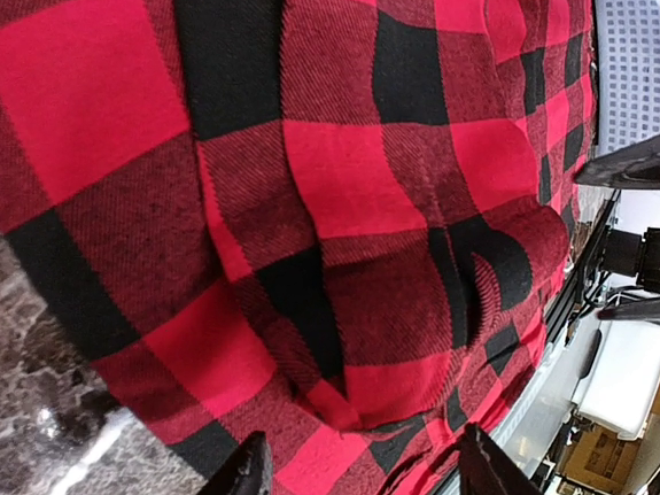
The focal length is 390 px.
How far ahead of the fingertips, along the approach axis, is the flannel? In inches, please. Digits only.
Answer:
1.6
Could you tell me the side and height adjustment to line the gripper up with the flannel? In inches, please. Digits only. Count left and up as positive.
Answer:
[0.9, 2.2]
